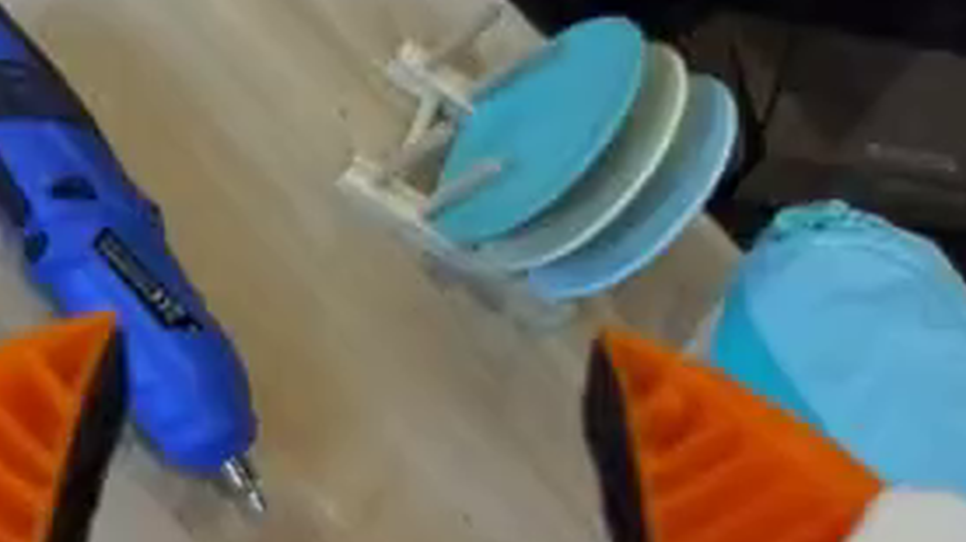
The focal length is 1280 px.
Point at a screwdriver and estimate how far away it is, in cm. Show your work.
Pixel: (43, 173)
Opposite edges: (44, 288), (156, 210)
Size in pixels = √((156 − 44)² + (288 − 210)²) = 136 px
Actual size ≈ 5.3 cm
Depth = focal length × actual size / size in pixels = 1280 × 5.3 / 136 = 49.9 cm
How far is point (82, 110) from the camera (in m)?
0.499
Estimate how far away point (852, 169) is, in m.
2.051
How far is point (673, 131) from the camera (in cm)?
50.5
